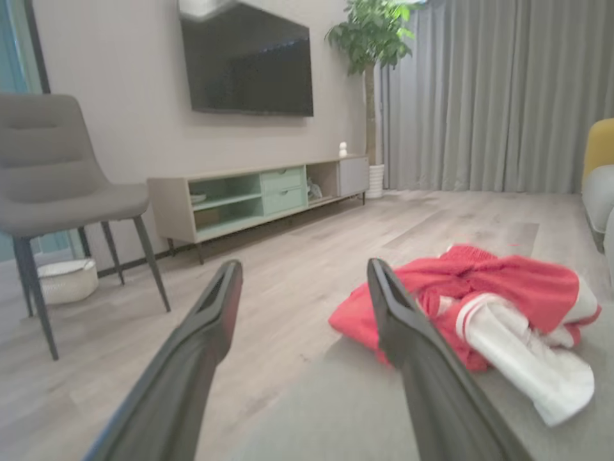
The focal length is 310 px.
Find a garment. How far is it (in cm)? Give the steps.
Pixel: (488, 311)
Endpoints: (463, 245), (587, 403)
Size in the image = sqrt((587 - 463)**2 + (403 - 245)**2) = 201 px
Actual size ~ 18.3 cm
Distance from the camera = focal length * actual size / size in the image = 310 * 18.3 / 201 = 28.2 cm
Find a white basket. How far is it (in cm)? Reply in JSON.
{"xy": [65, 280], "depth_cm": 139.7}
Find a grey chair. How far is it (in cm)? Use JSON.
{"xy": [47, 179], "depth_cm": 119.7}
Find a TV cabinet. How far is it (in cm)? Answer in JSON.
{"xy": [258, 195], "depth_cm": 205.5}
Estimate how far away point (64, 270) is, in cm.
144.0
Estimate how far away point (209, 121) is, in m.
2.089
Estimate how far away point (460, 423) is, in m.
0.056
